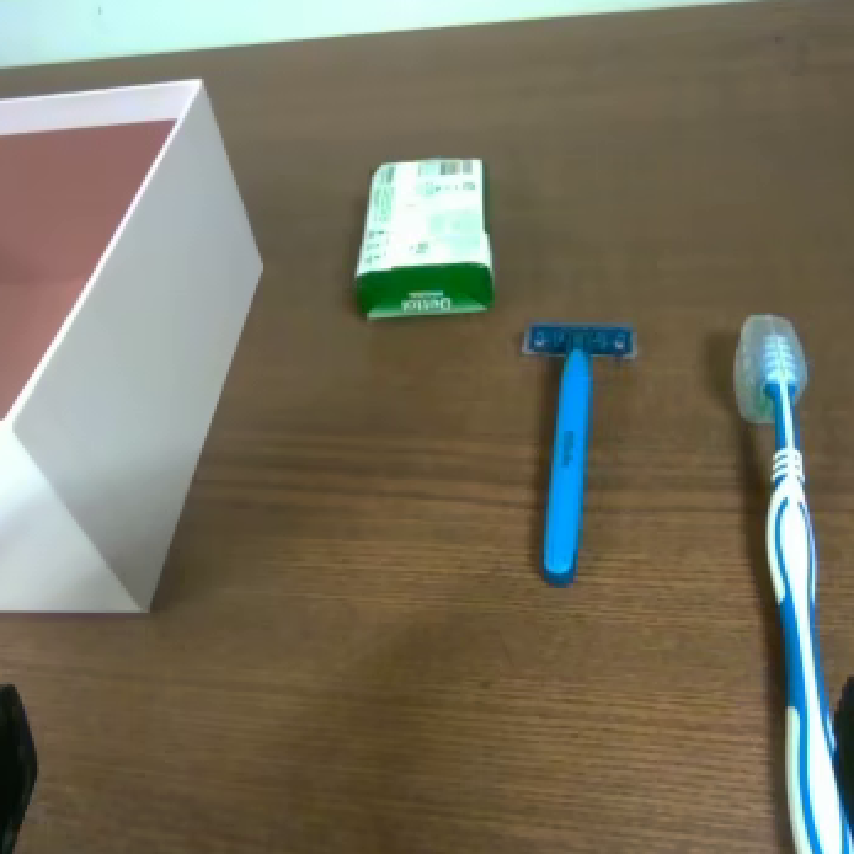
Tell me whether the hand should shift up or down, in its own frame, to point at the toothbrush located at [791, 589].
Down.
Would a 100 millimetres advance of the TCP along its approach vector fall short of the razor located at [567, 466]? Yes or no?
Yes.
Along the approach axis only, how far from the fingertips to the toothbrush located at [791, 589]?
12 centimetres.
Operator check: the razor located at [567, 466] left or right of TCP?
Right.
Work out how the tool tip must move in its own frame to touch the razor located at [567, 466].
Right 5 centimetres / down 5 centimetres / forward 16 centimetres.
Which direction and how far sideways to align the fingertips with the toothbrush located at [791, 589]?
Right 11 centimetres.
